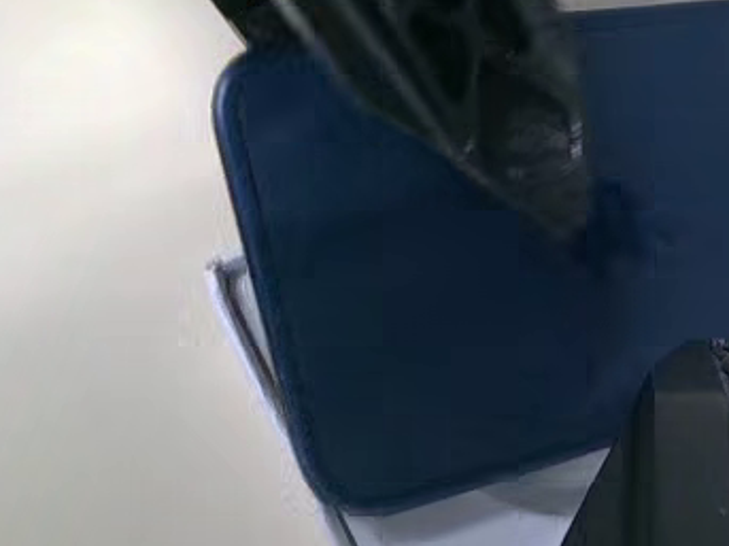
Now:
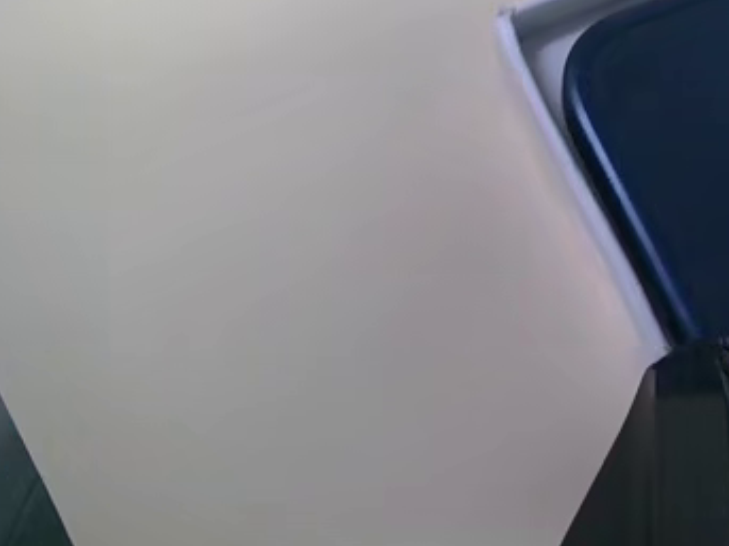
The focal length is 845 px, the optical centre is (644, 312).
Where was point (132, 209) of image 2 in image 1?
out of view
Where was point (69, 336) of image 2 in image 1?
out of view
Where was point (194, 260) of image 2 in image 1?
out of view
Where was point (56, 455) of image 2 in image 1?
out of view
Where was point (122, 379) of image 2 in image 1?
out of view
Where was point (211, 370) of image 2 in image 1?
out of view
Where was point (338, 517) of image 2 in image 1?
out of view
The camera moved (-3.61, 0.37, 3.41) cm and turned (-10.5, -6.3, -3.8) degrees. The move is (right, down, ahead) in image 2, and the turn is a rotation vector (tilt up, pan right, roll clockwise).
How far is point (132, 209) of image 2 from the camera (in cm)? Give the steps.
In image 1: out of view, so can't triangulate
Depth by eye ~ 12.2 cm
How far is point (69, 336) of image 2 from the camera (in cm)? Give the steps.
In image 1: out of view, so can't triangulate
Depth by eye ~ 11.7 cm
